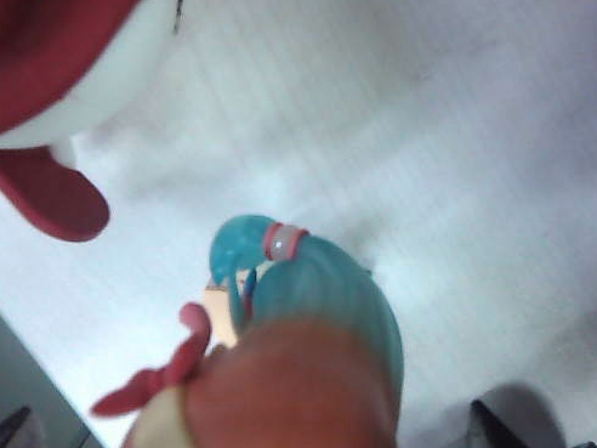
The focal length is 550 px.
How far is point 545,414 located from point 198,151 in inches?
4.93

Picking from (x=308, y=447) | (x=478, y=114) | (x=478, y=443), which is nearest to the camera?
(x=308, y=447)

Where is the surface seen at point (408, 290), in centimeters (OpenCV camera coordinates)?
(3.1, 1.9, 15.8)

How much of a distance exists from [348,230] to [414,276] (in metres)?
0.023

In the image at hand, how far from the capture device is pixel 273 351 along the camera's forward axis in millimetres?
85

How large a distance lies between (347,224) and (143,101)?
6.7 centimetres

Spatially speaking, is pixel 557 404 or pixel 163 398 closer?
pixel 163 398

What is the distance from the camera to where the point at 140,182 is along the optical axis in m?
0.157

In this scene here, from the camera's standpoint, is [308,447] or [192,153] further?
[192,153]

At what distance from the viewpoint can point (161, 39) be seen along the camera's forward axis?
0.108 m

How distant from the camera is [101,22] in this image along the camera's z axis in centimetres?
8.9

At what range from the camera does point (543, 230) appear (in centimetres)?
15.3

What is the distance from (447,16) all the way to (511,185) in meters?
0.049

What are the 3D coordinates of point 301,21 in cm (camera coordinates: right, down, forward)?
(0.1, -5.5, 14.7)

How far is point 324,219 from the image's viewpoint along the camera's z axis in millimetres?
156

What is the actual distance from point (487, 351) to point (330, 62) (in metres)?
0.093

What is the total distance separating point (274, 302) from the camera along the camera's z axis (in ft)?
0.340

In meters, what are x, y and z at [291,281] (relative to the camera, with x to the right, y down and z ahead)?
(-0.001, 0.011, 0.108)

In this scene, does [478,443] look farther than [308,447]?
Yes

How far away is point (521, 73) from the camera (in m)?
0.147

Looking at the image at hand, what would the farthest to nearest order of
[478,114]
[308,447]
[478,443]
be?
[478,114] > [478,443] > [308,447]

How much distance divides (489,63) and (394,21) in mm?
28

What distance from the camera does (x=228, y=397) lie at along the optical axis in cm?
7.4
